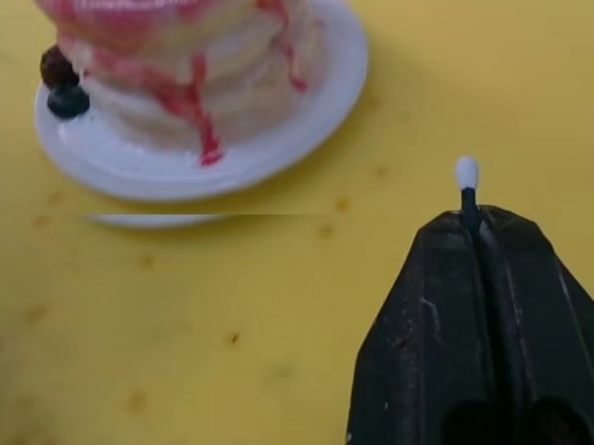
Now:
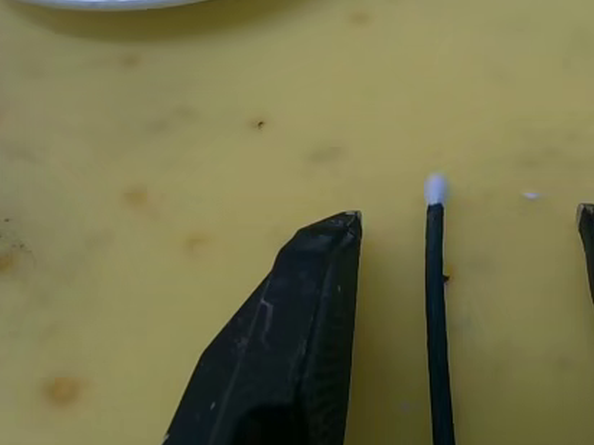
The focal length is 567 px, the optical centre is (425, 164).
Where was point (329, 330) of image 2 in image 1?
on the gripper
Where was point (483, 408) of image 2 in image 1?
out of view
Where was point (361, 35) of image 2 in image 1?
[342, 223]
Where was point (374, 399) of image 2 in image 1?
out of view
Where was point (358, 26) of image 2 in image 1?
[341, 213]
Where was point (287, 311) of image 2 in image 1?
on the gripper
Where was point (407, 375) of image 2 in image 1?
out of view
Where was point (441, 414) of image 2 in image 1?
out of view
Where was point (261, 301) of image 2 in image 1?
on the gripper
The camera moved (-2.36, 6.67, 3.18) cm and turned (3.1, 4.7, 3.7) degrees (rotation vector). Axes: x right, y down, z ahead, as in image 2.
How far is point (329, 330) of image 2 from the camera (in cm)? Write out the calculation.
Match in image 1: it moves with the camera, so can't triangulate
Estimated depth ~ 7.1 cm
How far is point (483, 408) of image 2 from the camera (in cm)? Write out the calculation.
Match in image 1: out of view, so can't triangulate
Estimated depth ~ 9.0 cm
